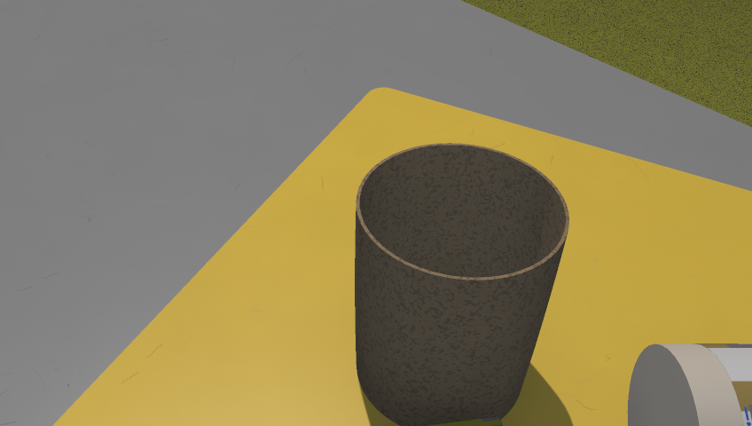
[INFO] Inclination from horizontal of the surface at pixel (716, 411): 22 deg
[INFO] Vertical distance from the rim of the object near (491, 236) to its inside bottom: 8.7cm
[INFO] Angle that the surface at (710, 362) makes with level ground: 14 deg
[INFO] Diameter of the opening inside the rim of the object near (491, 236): 7.6cm
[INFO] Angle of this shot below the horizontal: 40 deg
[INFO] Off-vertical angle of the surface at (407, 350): 1 deg
